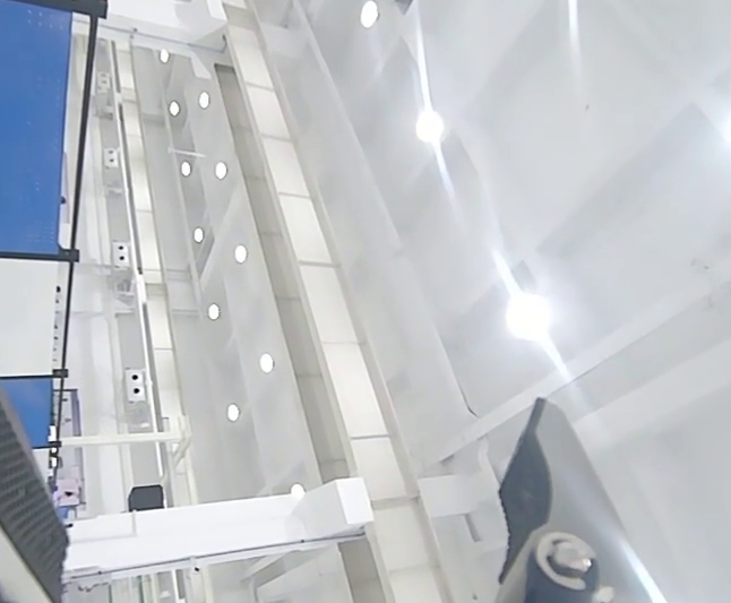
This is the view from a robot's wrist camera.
<question>Which object, point (16, 238) or point (104, 221), has more distance to the camera?</question>
<answer>point (104, 221)</answer>
<question>Which of point (370, 432) and point (533, 92) is at the front, depth-wise?</question>
<answer>point (533, 92)</answer>
<question>Tell me if point (177, 602) is beyond 10 m from the camera.</question>
<answer>Nope</answer>
<question>Can you tell me whether point (461, 353) or point (267, 321) is closer to the camera?</question>
<answer>point (461, 353)</answer>
<question>What's the 3D distance point (370, 432) to point (533, 92)? Answer in meters. Digits only.</question>
<answer>4.02</answer>
<question>Quick check: how far is point (16, 238) from point (177, 602)? Answer in meters. Digits only.</question>
<answer>6.13</answer>
